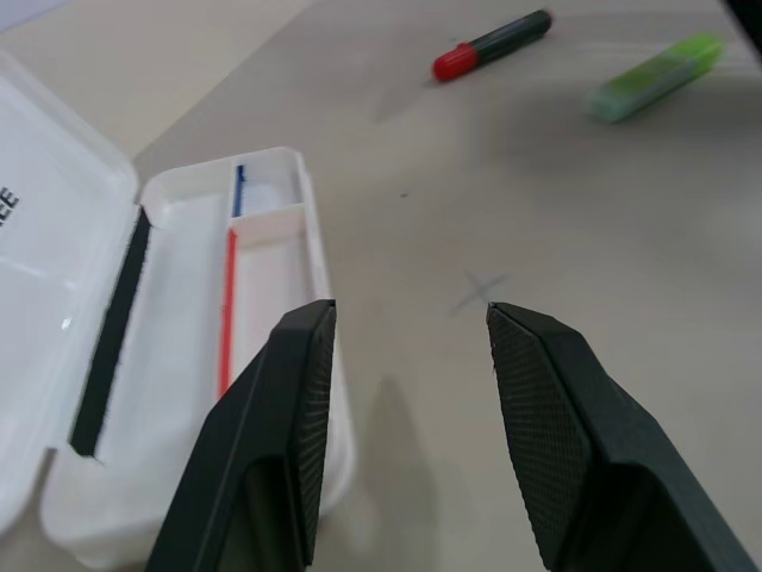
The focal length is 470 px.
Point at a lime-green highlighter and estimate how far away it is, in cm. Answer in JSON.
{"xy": [688, 58], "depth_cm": 29.2}
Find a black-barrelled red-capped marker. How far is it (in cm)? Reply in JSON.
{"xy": [488, 48], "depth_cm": 35.1}
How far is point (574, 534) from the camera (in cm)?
6.5
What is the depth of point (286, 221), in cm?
22.7
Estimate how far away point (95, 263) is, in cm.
19.6
